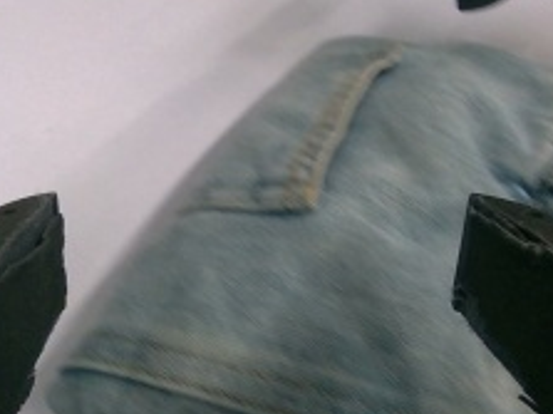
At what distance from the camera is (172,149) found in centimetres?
23.6

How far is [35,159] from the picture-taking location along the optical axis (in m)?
0.213

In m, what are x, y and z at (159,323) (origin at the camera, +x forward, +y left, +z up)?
(0.143, 0.031, -0.031)

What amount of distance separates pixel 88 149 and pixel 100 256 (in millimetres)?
53

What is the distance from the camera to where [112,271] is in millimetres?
193

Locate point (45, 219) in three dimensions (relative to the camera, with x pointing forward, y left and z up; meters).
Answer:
(0.090, 0.040, -0.002)

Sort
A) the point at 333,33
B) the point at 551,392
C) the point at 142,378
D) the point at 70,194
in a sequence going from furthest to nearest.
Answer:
1. the point at 333,33
2. the point at 70,194
3. the point at 142,378
4. the point at 551,392

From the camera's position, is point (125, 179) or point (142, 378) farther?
point (125, 179)

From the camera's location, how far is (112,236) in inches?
7.94

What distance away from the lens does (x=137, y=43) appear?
27.4 cm

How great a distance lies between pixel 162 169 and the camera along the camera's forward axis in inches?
8.98

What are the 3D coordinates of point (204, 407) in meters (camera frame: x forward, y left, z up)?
(0.134, 0.018, -0.050)

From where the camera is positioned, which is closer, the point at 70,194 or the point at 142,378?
the point at 142,378

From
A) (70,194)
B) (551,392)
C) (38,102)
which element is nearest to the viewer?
(551,392)

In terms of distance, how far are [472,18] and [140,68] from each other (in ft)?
0.784

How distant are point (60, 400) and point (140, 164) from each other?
0.111 metres

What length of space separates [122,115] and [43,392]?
128 mm

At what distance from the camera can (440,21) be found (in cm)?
36.5

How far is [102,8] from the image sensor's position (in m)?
0.285

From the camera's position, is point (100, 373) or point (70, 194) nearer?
point (100, 373)

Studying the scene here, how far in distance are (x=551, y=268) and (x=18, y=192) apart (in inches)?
7.35

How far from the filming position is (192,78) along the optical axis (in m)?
0.269

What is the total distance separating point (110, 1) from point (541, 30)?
29.3cm
